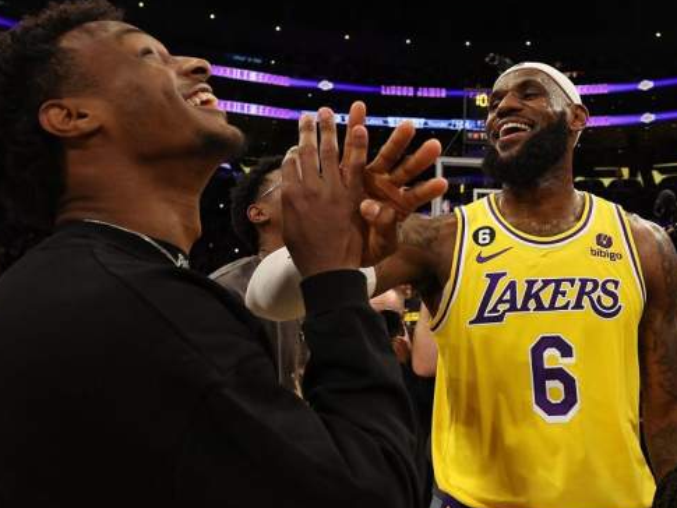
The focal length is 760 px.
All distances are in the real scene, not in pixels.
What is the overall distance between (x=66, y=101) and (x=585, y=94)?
1230 inches

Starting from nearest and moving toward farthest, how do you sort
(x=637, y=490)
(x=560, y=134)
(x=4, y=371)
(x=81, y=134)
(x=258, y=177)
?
(x=4, y=371), (x=81, y=134), (x=637, y=490), (x=560, y=134), (x=258, y=177)

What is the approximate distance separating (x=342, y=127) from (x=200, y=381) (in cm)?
2987

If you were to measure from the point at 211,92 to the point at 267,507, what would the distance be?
877 mm

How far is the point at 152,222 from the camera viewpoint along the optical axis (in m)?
1.33

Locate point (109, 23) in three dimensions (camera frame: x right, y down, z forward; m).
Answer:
(-0.43, -0.43, 1.47)

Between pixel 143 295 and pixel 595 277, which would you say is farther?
pixel 595 277

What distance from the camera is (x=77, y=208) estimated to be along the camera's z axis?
51.9 inches

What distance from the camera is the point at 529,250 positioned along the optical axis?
8.17 feet

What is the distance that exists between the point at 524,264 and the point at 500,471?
0.67 metres

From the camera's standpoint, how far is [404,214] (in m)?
1.28

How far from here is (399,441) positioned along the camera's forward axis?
104 centimetres

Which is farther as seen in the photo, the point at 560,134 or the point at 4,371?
the point at 560,134

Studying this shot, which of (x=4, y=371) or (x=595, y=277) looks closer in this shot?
(x=4, y=371)

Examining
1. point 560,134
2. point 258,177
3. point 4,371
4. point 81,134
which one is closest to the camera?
point 4,371

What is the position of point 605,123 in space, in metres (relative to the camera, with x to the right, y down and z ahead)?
(10.80, -5.29, 30.08)

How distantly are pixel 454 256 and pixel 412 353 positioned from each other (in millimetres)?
2264

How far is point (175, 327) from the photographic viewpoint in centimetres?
99

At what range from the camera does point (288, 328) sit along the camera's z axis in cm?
270

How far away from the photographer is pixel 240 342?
3.40ft

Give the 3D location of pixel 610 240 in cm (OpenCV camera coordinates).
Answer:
(93, -5, 254)

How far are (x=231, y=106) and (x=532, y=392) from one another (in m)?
27.4

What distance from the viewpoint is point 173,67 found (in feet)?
4.74
